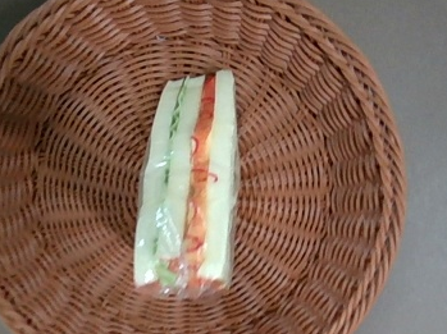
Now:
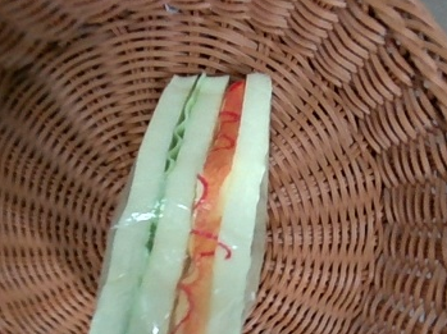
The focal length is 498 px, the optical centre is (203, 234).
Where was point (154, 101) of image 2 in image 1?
[157, 100]
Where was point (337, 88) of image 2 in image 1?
[281, 74]
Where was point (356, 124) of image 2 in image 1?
[298, 96]
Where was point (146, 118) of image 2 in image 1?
[153, 112]
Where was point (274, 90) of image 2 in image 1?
[237, 80]
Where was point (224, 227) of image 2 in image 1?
[211, 162]
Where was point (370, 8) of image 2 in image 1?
[286, 17]
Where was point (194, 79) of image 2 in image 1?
[182, 81]
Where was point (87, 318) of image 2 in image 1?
[129, 265]
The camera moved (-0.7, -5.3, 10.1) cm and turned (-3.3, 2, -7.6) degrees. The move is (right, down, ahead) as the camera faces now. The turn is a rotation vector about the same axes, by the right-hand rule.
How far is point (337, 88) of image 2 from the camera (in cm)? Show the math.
Same point in image 1: (281, 74)
Lens distortion: small
Without the rotation = (281, 74) rotated by (3.3, -2, 7.6) degrees = (287, 54)
Shift in x = 287 − 337 = -50 px
Pixels from centre = 287 − 203 = 84 px
Depth = (focal length × move right − pixels from centre × move ahead) / shift = (498 × (-0.7) − 84 × 10.1) / (-50) = (-348.6 − 848.4) / (-50) = -1197 / (-50) = 23.9 cm
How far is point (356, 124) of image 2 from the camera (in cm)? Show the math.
Same point in image 1: (298, 96)
Lens distortion: small
Without the rotation = (298, 96) rotated by (3.3, -2, 7.6) degrees = (301, 79)
Shift in x = 301 − 356 = -55 px
Pixels from centre = 301 − 203 = 98 px
Depth = (focal length × move right − pixels from centre × move ahead) / shift = (498 × (-0.7) − 98 × 10.1) / (-55) = (-348.6 − 989.8) / (-55) = -1338.4 / (-55) = 24.3 cm
